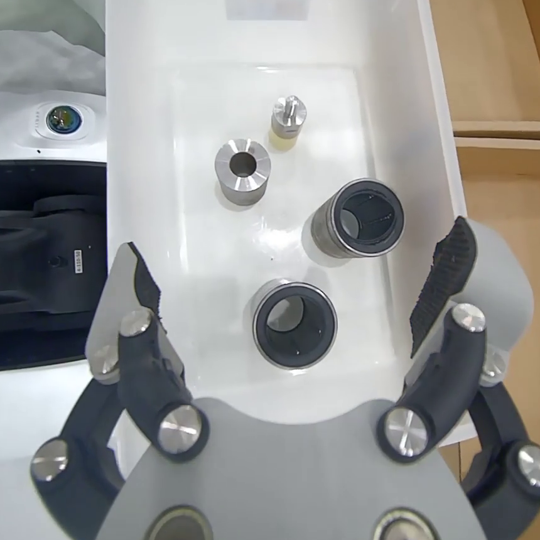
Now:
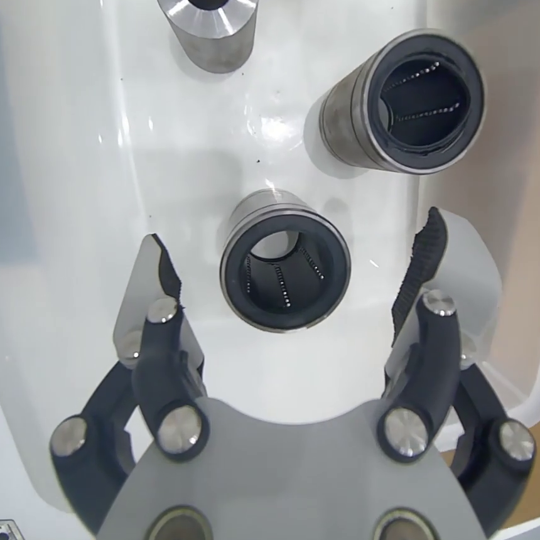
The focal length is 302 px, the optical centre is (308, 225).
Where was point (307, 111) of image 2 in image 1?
[303, 225]
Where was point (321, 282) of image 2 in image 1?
[319, 335]
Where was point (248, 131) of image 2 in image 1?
[264, 240]
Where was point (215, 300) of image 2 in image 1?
[245, 368]
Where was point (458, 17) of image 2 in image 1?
[391, 160]
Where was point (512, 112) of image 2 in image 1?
[424, 214]
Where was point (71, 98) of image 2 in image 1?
[152, 227]
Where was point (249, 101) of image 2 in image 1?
[265, 221]
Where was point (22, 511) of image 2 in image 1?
out of view
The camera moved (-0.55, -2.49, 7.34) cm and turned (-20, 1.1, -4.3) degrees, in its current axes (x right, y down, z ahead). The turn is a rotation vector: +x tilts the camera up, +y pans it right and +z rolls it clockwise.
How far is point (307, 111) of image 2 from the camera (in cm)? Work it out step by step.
Match in image 1: (303, 225)
Lens distortion: small
Corrected for the turn = (303, 225) rotated by (20, -1.1, 4.3) degrees = (301, 115)
Disparity in x = 301 − 307 = -6 px, too small to triangulate
Estimated depth ≈ 17.2 cm
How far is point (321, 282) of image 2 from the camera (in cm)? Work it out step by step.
Match in image 1: (319, 335)
Lens distortion: small
Corrected for the turn = (319, 335) rotated by (20, -1.1, 4.3) degrees = (309, 225)
Disparity in y = 225 − 282 = -57 px
Pixels from centre = 225 − 225 = 0 px
Depth = (focal length × move down − pixels from centre × move ahead) ÷ disparity = (302 × (-2.49) − 0 × 7.34) ÷ (-57) = (-751.98 − 0) ÷ (-57) = -751.98 ÷ (-57) = 13.2 cm
